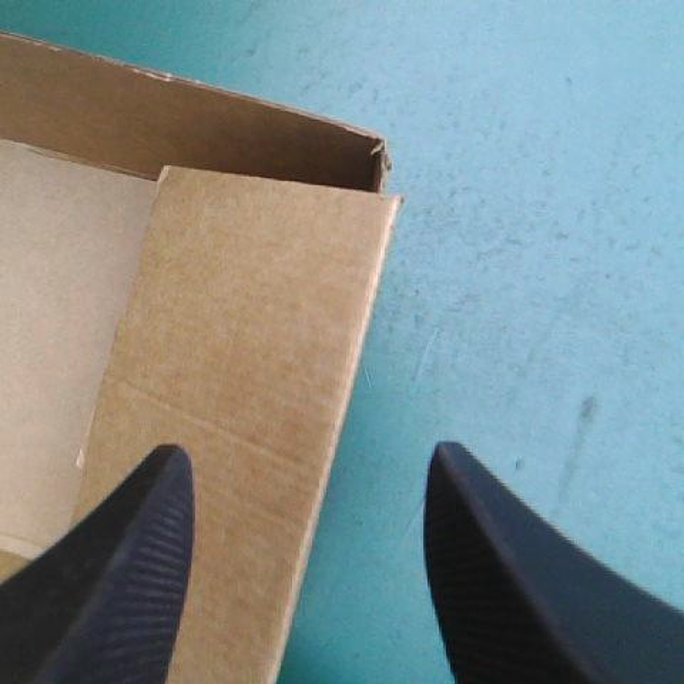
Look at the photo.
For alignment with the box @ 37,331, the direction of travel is left.
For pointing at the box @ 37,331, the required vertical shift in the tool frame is down.
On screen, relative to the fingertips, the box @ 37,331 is higher.
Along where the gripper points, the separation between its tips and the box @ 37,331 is 0.190 meters.
